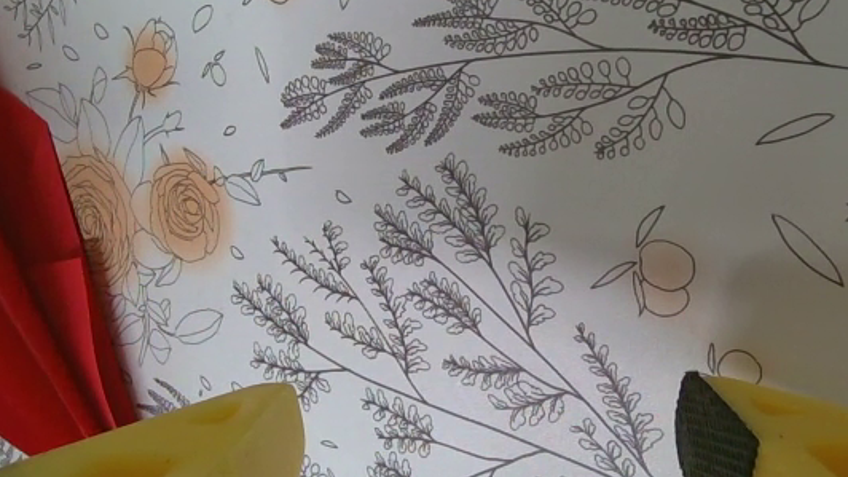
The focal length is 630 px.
Euclidean distance, fingertips → the paper at column 571, row 63? In mm, please.

58

